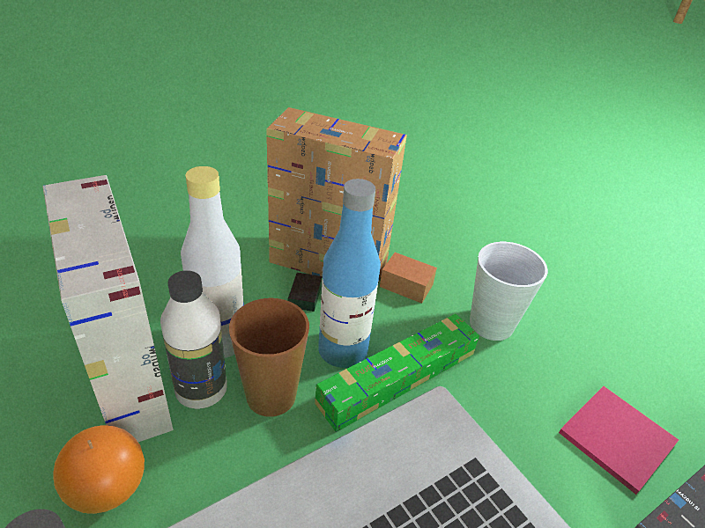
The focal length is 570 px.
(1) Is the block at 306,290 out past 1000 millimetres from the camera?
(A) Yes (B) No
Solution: B
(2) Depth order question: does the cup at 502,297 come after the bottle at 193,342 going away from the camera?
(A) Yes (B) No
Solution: A
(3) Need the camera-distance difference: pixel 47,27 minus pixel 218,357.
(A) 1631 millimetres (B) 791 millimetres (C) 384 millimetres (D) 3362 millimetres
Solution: B
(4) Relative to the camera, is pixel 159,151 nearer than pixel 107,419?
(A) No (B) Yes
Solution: A
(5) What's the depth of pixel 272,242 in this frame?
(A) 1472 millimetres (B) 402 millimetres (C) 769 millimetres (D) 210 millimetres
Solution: C
